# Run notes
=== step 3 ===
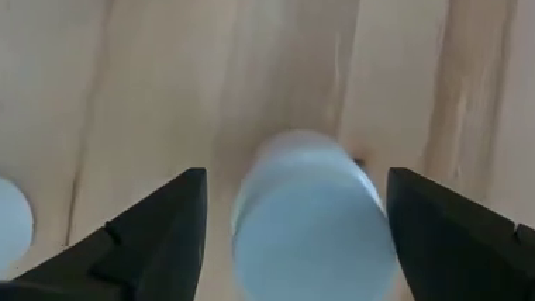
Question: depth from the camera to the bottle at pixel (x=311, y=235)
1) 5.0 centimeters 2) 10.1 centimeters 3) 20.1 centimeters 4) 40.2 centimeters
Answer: 2)

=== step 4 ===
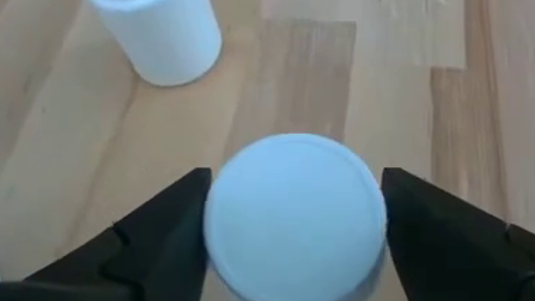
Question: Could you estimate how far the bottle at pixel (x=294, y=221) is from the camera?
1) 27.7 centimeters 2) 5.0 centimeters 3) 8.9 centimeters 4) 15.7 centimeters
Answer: 3)

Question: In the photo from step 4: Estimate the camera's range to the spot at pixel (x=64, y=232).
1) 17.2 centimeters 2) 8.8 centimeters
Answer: 1)

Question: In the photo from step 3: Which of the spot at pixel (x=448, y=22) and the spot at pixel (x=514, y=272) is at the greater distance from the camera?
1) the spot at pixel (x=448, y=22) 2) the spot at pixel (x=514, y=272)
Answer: 1)

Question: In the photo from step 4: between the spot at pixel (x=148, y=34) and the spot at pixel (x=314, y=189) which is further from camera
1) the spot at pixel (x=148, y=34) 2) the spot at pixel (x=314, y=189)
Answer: 1)

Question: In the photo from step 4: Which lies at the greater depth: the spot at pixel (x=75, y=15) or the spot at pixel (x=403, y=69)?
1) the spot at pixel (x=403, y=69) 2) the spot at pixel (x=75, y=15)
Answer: 2)

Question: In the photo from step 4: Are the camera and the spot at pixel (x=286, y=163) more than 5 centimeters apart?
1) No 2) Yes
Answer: 2)

